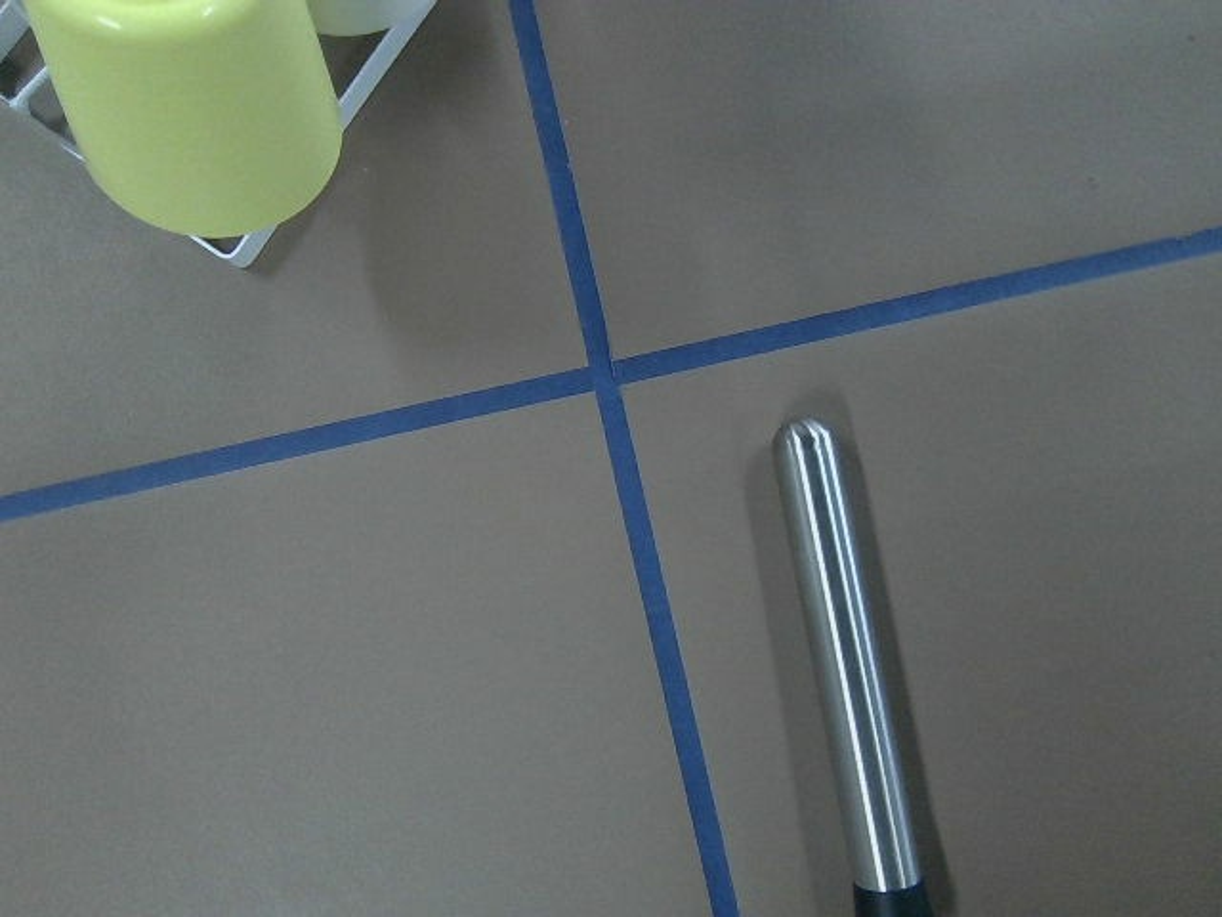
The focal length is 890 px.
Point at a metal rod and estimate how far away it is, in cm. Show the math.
Pixel: (871, 793)
Endpoints: (815, 663), (875, 652)
Span in pixels = sqrt((875 - 815)**2 + (663 - 652)**2) = 61 px
Physical span ~ 2.2 cm
Distance from the camera = focal length * physical span / span in pixels = 890 * 2.2 / 61 = 32.1 cm
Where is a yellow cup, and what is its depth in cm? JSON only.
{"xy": [201, 109], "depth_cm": 22.3}
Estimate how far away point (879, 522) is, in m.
0.35
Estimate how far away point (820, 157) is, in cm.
35.0
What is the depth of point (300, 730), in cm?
34.4
